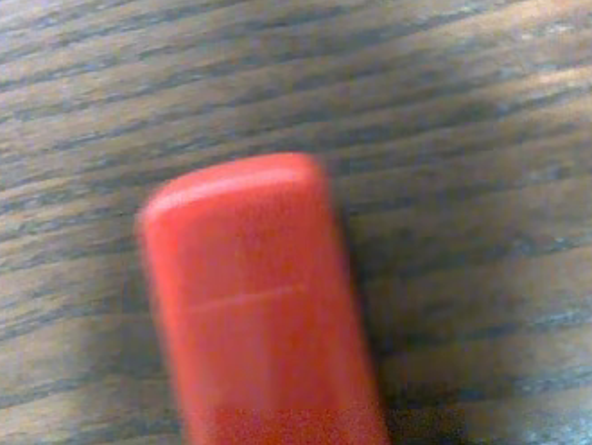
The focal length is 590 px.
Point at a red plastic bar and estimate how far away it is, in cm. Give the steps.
Position in the image: (252, 296)
Opposite edges: (182, 412), (371, 366)
Size in the image = √((371 − 182)² + (412 − 366)²) = 195 px
Actual size ≈ 2.0 cm
Depth = focal length × actual size / size in the image = 590 × 2.0 / 195 = 6.1 cm
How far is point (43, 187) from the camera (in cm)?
10.3
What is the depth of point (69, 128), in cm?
10.3
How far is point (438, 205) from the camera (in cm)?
9.8
